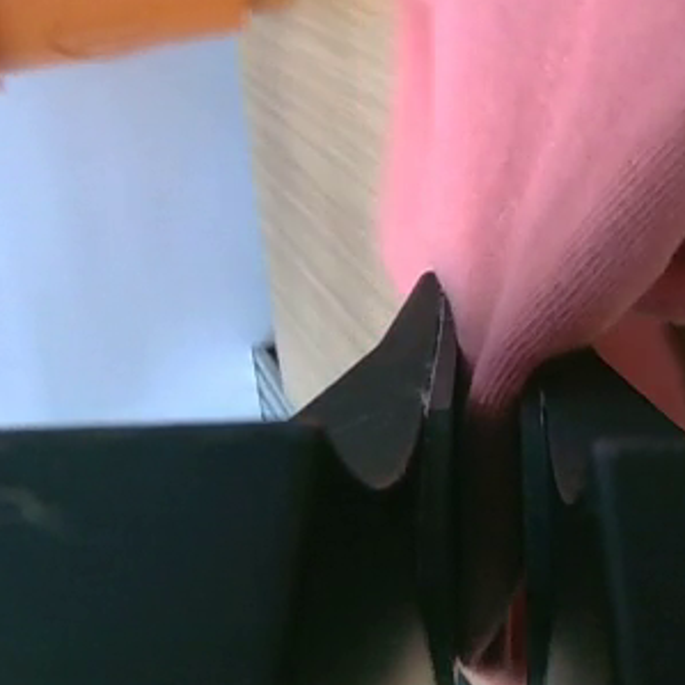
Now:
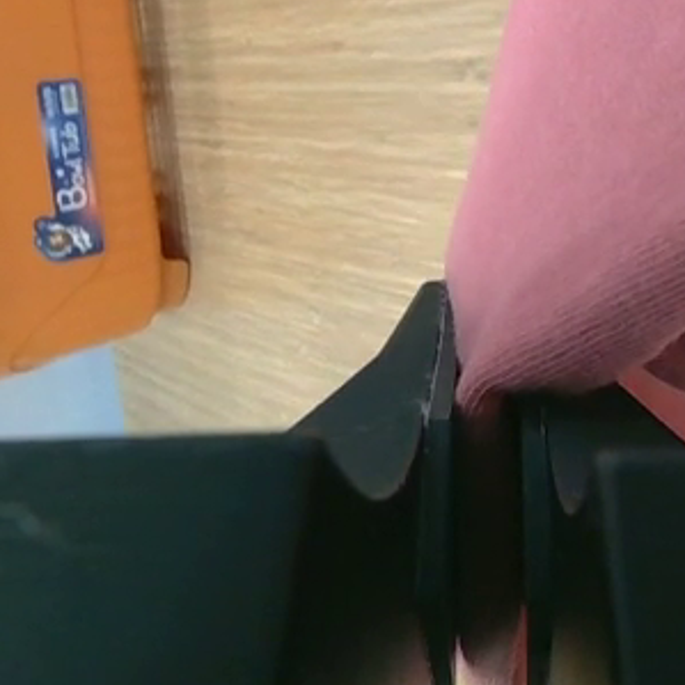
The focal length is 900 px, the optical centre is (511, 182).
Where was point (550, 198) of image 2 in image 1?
moved
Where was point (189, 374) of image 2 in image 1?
[300, 100]
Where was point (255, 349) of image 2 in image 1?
[359, 60]
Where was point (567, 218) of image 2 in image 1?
moved
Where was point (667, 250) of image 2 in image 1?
moved
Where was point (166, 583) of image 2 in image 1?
on the gripper
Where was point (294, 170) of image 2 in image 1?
out of view
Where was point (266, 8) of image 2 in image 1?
out of view
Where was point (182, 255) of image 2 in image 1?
out of view
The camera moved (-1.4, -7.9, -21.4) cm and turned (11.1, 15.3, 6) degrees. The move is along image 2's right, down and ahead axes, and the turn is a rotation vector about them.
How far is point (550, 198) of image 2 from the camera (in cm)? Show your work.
Same point in image 1: it moved, so can't triangulate
Depth by eye ≈ 11.2 cm
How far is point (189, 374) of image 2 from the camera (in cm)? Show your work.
Same point in image 1: (300, 100)
Lens distortion: small
Corrected for the turn = (300, 100) rotated by (-11.1, -15.3, -6) degrees = (22, 315)
Disparity in x = 22 - 189 = -167 px
Pixels from centre = 22 - 511 = -489 px
Depth = (focal length · move right - pixels from centre · move ahead) / disparity = (900 · (-1.4) - (-489) · (-21.4)) / (-167) = (-1260 - 10464.6) / (-167) = -11724.6 / (-167) = 70.2 cm
